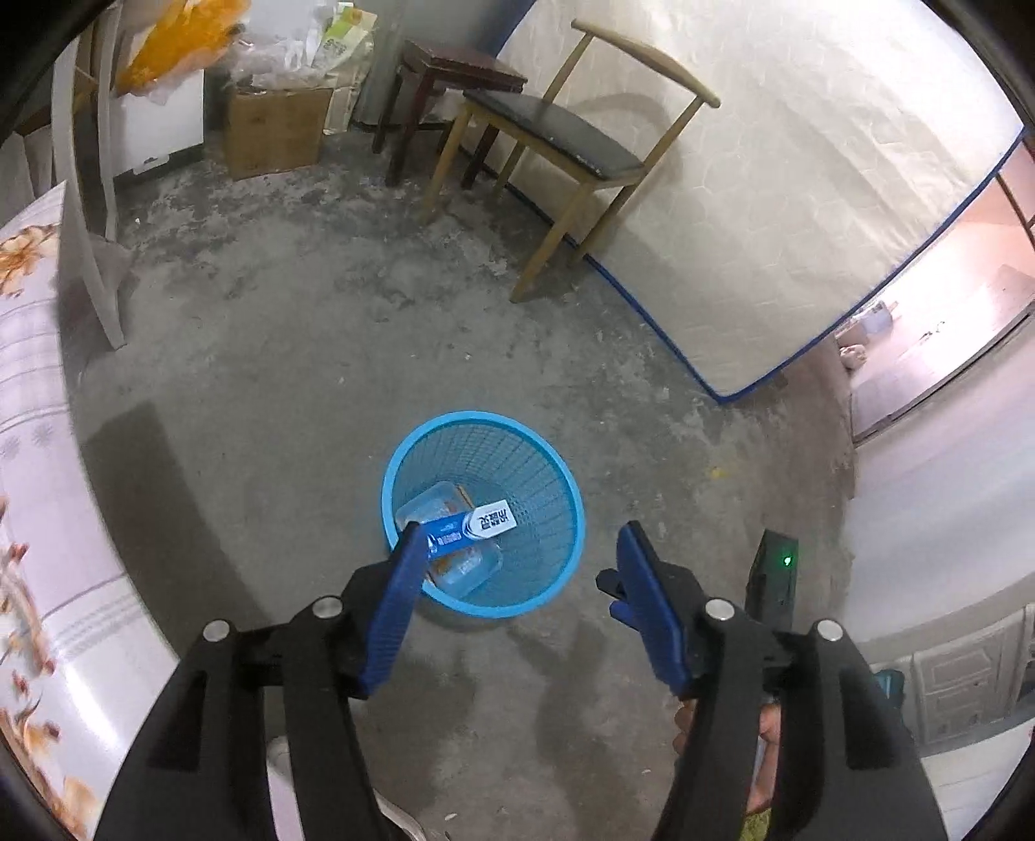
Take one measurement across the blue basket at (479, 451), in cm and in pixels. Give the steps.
Real size ≈ 25.6 cm
Opposite edges: (421, 425), (547, 601)
Apparent size = √((547 − 421)² + (601 − 425)²) = 216 px
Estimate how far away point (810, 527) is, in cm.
120.6
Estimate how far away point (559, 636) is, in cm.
64.9
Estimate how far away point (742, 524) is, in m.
1.006
